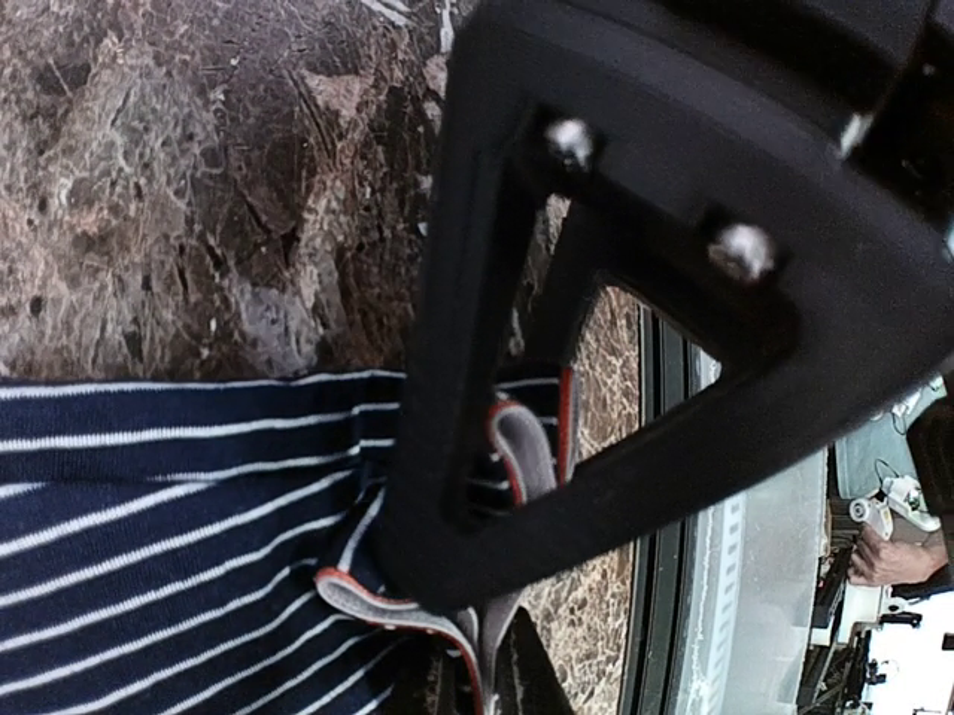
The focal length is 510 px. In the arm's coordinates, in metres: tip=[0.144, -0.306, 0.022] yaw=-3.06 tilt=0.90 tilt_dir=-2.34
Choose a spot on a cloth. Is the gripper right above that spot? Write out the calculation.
Cloth: pixel (190, 569)
Going straight down, the gripper lands at: (432, 612)
Error right in the picture ~ -0.053 m
Error up in the picture ~ 0.019 m
Picture right, in the arm's axes = (cos(yaw), sin(yaw)) = (cos(-3.06), sin(-3.06)) = (-0.997, -0.082)
Picture up, in the arm's axes = (-sin(yaw), cos(yaw)) = (0.082, -0.997)
Move = error right * picture right + error up * picture up = -0.053 * (-0.997, -0.082) + 0.019 * (0.082, -0.997) = (0.054, -0.015) m
Target = tip + move = (0.144, -0.306) + (0.054, -0.015) = (0.198, -0.321) m
Length of the move = sqrt(0.054**2 + (-0.015)**2) = 0.056 m
Lined up (within 0.02 m)? 0.056 >= 0.02, so no
